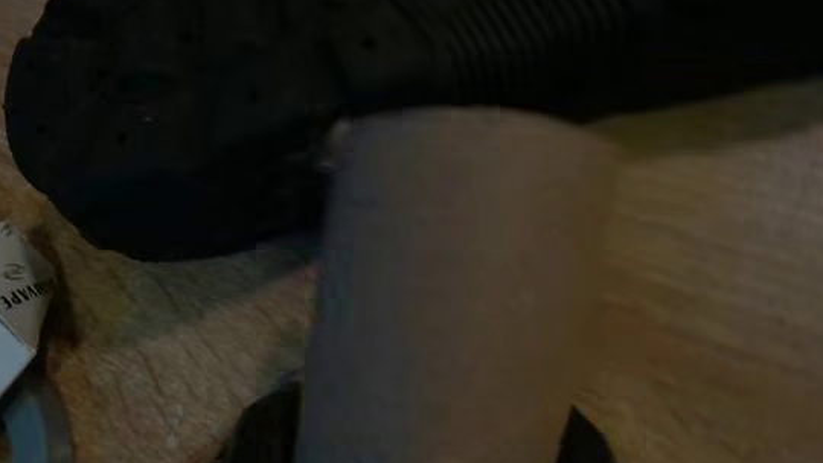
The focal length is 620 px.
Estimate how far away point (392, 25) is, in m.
0.10
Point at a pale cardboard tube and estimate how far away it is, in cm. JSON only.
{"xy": [464, 242], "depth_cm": 7.0}
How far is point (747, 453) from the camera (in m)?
0.10
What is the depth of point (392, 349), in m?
0.07
